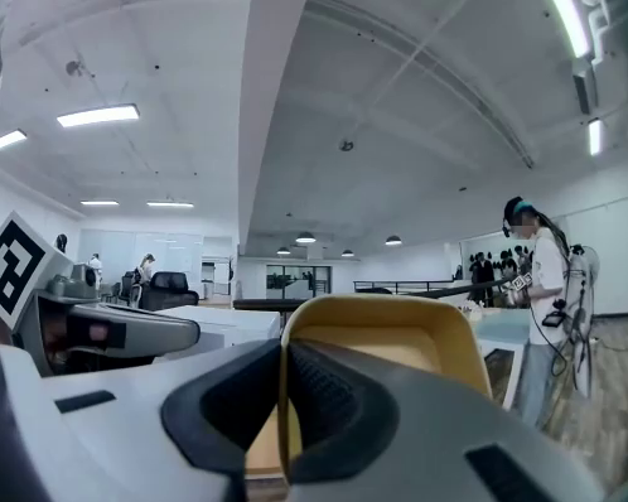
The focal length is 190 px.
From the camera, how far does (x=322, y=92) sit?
2.06m

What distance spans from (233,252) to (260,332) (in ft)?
16.69

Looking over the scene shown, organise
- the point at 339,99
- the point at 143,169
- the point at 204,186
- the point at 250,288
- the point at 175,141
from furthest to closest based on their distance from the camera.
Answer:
the point at 250,288, the point at 204,186, the point at 143,169, the point at 175,141, the point at 339,99

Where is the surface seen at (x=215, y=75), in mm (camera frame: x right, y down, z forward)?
(-1159, -2217, 1632)

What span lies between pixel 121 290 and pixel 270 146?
5.39 metres

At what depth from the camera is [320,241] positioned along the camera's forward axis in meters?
6.04

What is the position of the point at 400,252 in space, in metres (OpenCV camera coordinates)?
(2.697, 0.069, 5.799)

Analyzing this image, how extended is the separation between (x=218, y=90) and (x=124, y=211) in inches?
191.20

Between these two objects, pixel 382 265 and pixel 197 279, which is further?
pixel 382 265

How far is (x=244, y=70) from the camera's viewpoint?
640 millimetres

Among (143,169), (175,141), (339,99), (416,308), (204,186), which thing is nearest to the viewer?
(416,308)

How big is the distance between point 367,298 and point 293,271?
5.78 m

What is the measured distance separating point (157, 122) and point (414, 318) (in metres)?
3.89

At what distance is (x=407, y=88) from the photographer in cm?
192.7

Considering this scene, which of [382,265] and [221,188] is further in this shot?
[382,265]

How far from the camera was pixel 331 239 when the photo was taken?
20.487 ft

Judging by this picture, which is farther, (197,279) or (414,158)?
(197,279)

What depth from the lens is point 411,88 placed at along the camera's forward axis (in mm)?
1916

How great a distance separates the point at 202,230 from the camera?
4.84m

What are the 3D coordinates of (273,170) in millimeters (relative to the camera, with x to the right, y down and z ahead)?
(-818, -1659, 3665)

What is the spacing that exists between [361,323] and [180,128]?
12.467ft

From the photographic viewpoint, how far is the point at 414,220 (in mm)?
5278

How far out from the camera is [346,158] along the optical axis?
11.210 ft
